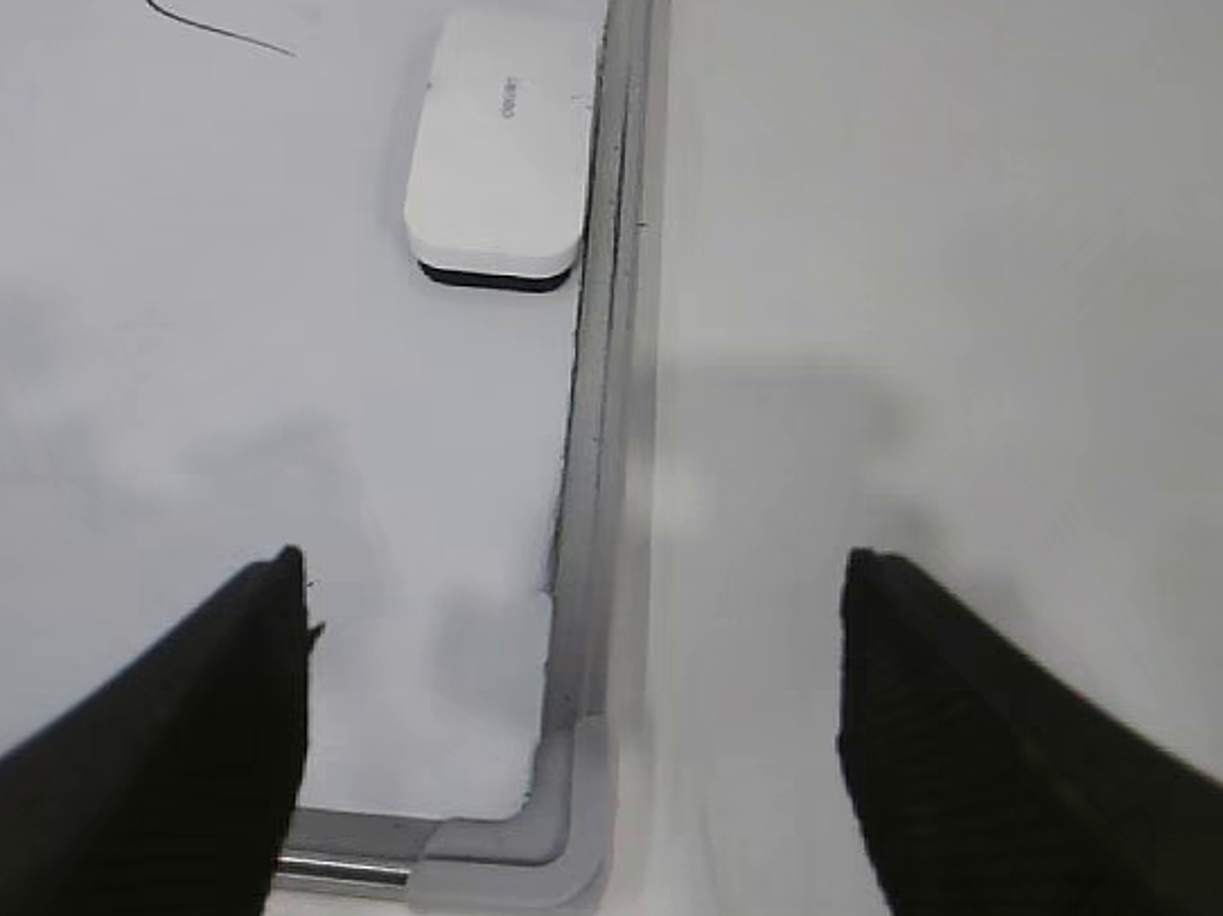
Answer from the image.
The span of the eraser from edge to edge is 61 mm.
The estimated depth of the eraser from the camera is 383 mm.
